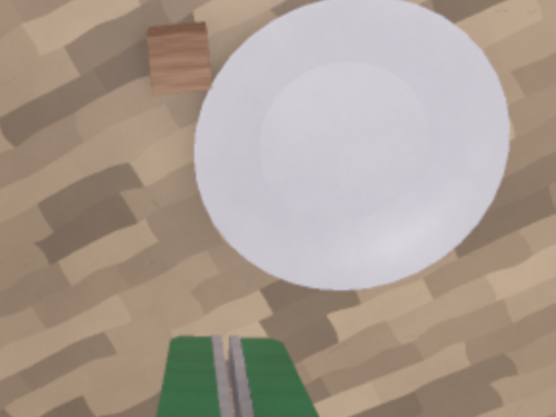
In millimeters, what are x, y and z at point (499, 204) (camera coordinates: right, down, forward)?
(111, -4, 375)

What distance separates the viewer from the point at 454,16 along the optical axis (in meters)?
0.331

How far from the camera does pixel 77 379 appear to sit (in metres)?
0.387

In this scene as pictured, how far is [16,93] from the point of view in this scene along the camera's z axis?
1.031ft

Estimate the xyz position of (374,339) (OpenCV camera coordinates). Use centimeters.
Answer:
(5.0, 7.1, 40.0)

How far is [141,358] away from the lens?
38.6 cm

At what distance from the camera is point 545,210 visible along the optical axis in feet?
1.246

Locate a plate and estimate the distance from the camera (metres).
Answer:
(351, 143), 0.346 metres

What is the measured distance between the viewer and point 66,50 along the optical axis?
310 millimetres

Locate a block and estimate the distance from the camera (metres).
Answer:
(179, 58), 0.292 metres

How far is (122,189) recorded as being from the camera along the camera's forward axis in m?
0.343

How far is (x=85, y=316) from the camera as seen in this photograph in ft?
1.217
